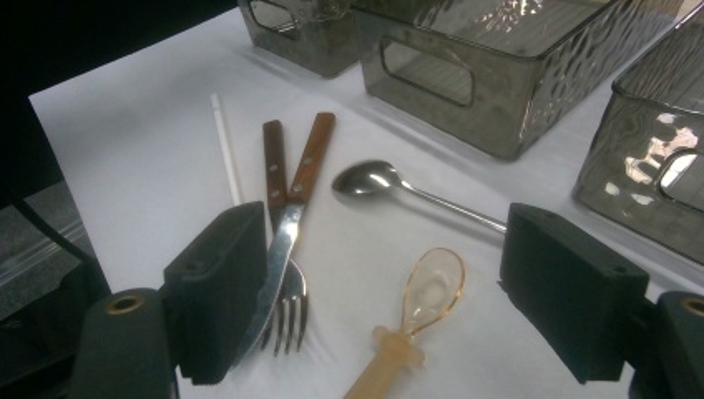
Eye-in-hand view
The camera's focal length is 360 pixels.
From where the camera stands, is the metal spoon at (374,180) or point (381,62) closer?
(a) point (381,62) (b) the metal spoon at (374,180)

b

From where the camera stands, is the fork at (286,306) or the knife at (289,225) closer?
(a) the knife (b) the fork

b

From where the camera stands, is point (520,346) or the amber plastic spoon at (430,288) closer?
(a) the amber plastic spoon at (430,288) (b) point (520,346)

b

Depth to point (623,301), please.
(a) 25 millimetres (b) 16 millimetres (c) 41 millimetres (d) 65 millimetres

d

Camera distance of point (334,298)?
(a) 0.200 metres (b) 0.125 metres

a

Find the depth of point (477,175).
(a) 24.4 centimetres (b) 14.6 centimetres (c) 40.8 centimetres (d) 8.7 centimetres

a

